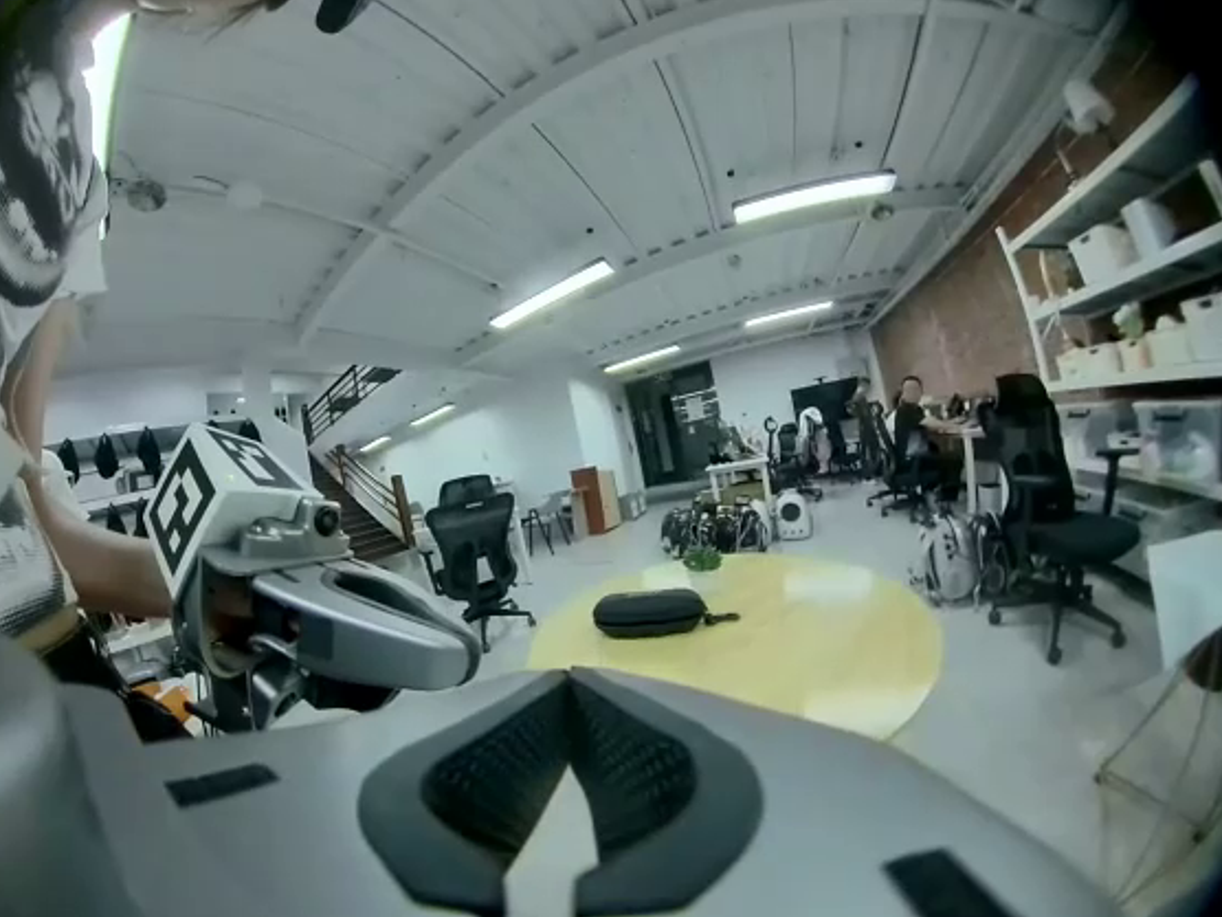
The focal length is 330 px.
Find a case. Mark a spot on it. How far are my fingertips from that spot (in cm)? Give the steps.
Where the fingertips would meet: at (544, 657), depth ~ 10.7 cm
Case: at (653, 610), depth ~ 43.9 cm
Forward = object depth - fingertip depth = 43.9 - 10.7 = 33.2 cm
Right of the fingertips ~ 13.0 cm
Down from the fingertips ~ 9.7 cm
Total distance = sqrt(forward**2 + right**2 + down**2) = sqrt(33.2**2 + 13.0**2 + 9.7**2) = 37.0 cm
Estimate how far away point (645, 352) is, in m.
4.538
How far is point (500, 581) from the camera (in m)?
1.958
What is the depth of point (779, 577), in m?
0.537
